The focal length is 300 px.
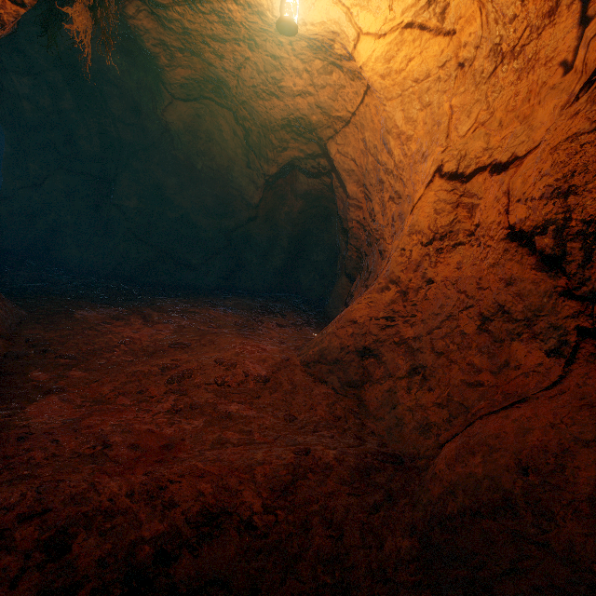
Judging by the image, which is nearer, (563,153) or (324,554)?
(324,554)

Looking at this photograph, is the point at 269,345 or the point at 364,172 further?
the point at 364,172

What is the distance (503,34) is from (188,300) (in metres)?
5.79

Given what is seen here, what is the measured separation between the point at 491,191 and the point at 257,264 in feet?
22.3

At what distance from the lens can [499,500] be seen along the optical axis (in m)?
1.26

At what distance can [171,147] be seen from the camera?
24.6 ft

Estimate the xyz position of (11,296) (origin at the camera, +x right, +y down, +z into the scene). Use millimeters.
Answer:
(-4245, -21, 4418)

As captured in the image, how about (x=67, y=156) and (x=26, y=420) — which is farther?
(x=67, y=156)

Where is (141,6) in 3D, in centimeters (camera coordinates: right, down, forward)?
(-250, -465, 475)

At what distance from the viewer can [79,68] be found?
22.0 ft

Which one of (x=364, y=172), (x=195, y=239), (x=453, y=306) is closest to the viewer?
(x=453, y=306)

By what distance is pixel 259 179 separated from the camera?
756 centimetres

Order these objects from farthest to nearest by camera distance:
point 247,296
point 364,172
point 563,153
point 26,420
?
point 247,296
point 364,172
point 26,420
point 563,153

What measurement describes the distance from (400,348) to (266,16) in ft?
15.7

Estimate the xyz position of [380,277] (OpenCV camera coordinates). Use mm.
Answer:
(1013, -246, 3664)

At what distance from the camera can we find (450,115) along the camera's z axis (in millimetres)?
3252

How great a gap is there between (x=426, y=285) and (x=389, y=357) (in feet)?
2.72

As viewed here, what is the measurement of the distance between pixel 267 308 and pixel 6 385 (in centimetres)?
453

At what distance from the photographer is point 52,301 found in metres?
4.56

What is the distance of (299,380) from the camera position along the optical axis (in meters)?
3.37

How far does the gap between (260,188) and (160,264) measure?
324 cm

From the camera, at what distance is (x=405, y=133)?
4.05 m

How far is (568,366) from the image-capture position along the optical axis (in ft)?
5.03
